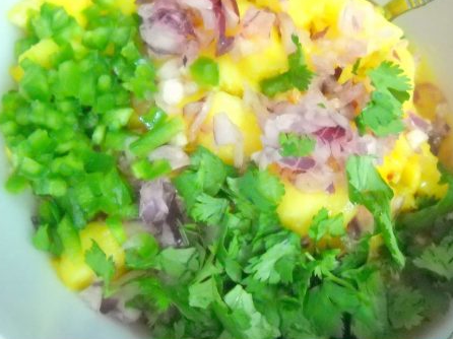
Input: Need depth of the cilantro sprig at pixel (385, 100) from the camera.
Output: 11.3 in
Input: the depth at the yellow fruit chunk at pixel (310, 206)?
Output: 11.0 in
Input: How far from the camera would you say the point at (230, 222) is?
Output: 10.9 in
